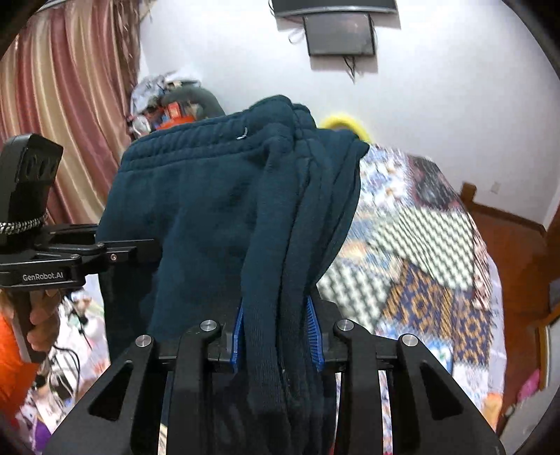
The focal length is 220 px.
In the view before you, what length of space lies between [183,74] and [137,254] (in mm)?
1867

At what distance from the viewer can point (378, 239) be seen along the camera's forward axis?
376 mm

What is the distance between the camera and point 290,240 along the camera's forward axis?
0.092 m

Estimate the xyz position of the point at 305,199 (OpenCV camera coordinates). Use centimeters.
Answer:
(1.5, -1.5, 9.9)

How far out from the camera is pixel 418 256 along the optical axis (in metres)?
0.353

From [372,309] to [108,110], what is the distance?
6.793ft

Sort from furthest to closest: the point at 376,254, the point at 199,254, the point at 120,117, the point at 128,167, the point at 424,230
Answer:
the point at 120,117 > the point at 424,230 > the point at 376,254 > the point at 128,167 > the point at 199,254

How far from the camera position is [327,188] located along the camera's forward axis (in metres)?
0.104

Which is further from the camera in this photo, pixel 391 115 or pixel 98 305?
pixel 391 115

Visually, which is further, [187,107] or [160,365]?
[187,107]

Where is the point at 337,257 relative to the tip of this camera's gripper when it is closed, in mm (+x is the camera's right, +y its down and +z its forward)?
(110, 7, 230)

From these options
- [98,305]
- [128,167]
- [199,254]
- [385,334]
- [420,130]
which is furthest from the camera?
[420,130]

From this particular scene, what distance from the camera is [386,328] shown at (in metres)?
0.286

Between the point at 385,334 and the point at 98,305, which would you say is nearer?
the point at 385,334

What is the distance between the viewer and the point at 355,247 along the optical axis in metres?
0.371

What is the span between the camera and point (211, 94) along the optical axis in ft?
4.359

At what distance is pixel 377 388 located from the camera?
0.045m

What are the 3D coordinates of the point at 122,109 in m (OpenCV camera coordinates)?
(-1.294, -1.054, 1.288)

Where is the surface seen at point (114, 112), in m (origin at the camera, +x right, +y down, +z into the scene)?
(-1.325, -1.001, 1.229)

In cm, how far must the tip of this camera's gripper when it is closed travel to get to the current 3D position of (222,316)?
5.5

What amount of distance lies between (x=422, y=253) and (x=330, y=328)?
40.4 cm

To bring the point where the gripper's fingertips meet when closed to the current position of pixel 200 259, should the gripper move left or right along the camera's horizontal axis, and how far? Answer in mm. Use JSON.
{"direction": "left", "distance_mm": 46}

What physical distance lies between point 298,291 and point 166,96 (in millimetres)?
1815

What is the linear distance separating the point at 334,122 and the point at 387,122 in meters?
0.361

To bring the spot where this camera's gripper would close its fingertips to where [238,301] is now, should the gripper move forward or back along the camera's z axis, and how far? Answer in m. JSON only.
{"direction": "back", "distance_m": 0.044}

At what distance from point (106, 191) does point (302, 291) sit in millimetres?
1786

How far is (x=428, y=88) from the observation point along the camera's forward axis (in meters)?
0.824
